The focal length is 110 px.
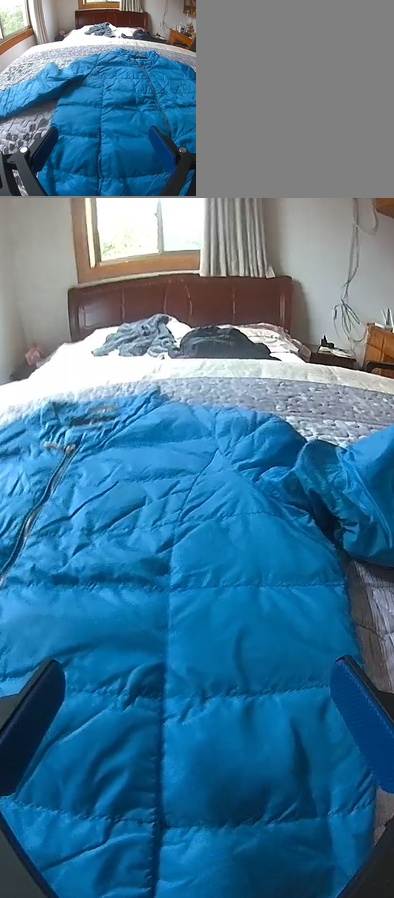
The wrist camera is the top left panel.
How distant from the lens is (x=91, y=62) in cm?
35.8

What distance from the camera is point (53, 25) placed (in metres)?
2.13

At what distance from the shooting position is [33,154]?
6.4 centimetres

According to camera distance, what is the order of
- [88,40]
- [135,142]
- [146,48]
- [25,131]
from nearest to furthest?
[135,142] < [25,131] < [146,48] < [88,40]

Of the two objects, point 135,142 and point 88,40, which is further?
point 88,40

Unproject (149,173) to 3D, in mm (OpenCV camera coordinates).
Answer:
(76, 114, 123)

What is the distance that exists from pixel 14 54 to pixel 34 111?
5.373 feet

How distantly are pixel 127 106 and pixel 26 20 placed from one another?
7.731 ft

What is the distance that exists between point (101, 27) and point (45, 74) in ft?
7.12

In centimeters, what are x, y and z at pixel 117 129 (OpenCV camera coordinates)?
(3.3, 5.3, 17.8)

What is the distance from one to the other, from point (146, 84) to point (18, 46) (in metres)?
1.88

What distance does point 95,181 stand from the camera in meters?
0.12

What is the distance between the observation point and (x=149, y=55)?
407mm

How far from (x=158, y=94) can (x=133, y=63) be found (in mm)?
167

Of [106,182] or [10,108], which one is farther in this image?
[10,108]

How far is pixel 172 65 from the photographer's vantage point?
13.45 inches

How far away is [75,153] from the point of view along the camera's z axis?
15.5cm

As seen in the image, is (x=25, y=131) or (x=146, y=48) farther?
(x=146, y=48)

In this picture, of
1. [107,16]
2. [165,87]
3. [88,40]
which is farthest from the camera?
[107,16]

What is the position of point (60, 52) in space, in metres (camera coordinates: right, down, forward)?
(-0.196, -0.236, 0.512)

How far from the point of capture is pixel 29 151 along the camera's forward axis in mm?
64

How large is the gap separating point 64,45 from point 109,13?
7.555 feet

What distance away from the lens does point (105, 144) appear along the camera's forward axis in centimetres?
16.2
